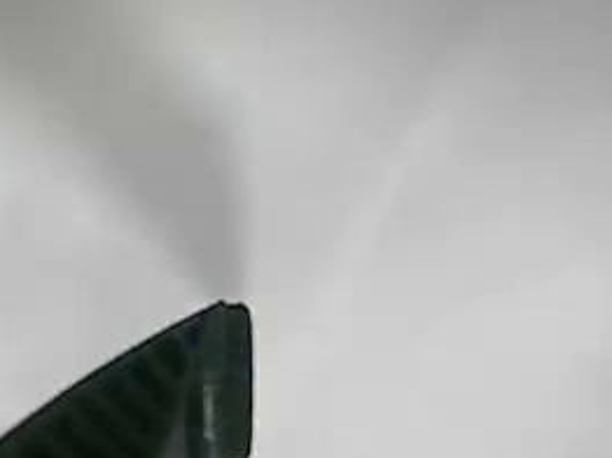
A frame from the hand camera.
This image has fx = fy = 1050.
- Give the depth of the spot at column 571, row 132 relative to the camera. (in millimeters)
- Around 146 mm
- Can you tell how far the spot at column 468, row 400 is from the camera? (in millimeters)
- Around 171 mm
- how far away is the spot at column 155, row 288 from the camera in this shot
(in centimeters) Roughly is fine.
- Around 14 cm
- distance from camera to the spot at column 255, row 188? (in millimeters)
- Around 140 mm
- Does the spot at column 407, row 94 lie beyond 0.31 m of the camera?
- No
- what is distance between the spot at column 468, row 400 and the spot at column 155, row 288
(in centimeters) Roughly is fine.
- Around 6 cm
